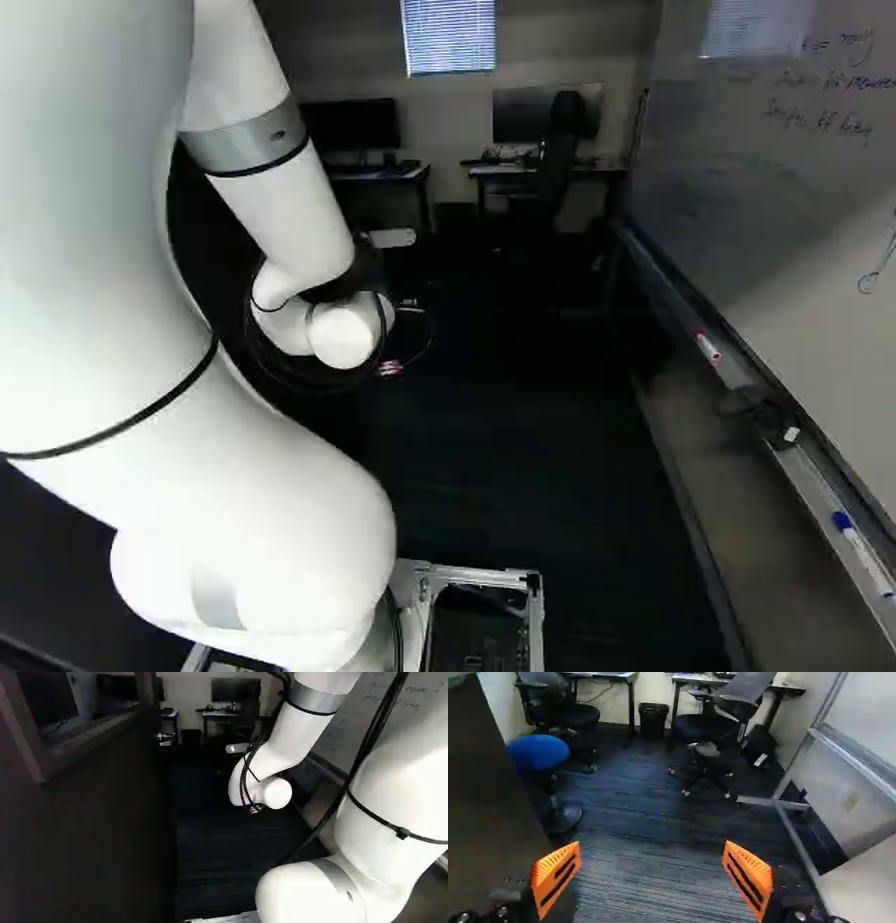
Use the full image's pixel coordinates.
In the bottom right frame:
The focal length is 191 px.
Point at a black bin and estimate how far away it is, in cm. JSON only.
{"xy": [653, 718], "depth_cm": 236.3}
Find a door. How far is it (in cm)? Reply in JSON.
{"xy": [457, 811], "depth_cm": 30.9}
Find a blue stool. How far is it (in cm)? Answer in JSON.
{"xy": [538, 753], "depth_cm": 95.5}
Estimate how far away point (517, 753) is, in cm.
91.1
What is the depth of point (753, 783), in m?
1.832
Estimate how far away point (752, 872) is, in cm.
13.2
